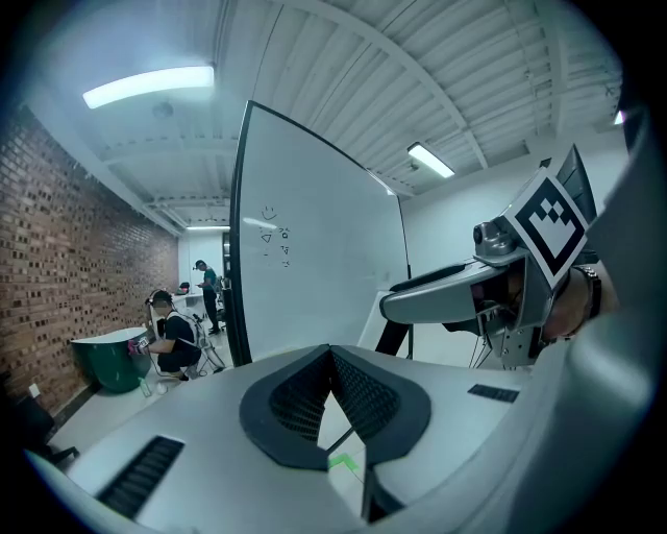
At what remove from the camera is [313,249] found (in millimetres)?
476

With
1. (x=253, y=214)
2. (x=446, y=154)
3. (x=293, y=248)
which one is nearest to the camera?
(x=253, y=214)

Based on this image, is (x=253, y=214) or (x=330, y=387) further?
(x=253, y=214)

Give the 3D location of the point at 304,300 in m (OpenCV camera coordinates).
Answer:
(-0.077, 0.101, 0.436)

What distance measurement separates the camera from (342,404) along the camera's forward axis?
8.3 cm

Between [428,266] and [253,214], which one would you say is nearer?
[253,214]

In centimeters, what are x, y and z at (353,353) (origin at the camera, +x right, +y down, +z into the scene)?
(1.4, 5.5, 9.1)

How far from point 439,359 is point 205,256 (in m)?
5.247

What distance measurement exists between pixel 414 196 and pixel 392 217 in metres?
3.302

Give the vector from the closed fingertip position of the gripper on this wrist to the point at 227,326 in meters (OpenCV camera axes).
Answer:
(-0.223, 0.074, 0.168)

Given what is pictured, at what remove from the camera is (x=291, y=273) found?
16.22 inches

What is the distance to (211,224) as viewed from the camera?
11.880ft

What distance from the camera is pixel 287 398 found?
60 millimetres

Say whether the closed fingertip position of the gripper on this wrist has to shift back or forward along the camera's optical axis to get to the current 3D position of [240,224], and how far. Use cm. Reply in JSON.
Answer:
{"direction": "forward", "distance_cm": 21.2}

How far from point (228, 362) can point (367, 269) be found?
2295mm

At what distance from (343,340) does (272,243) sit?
1.357 ft

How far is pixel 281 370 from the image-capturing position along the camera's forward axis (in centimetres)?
7.0

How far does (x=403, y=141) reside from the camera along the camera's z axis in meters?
1.934

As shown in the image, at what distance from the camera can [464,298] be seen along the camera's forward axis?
0.093 metres

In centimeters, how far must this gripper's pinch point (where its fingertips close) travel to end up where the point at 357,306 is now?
53.8

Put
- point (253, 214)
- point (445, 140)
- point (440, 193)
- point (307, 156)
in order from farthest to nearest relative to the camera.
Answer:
1. point (440, 193)
2. point (445, 140)
3. point (307, 156)
4. point (253, 214)

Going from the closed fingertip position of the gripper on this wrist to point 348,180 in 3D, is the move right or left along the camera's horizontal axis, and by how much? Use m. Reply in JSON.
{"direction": "right", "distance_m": 0.068}

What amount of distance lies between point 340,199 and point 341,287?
34.7cm

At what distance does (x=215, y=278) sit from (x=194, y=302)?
40.63 inches

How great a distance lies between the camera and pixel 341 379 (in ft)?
0.278

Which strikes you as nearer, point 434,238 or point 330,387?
point 330,387

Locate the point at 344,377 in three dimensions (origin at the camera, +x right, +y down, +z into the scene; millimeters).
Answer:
(7, 67, 82)
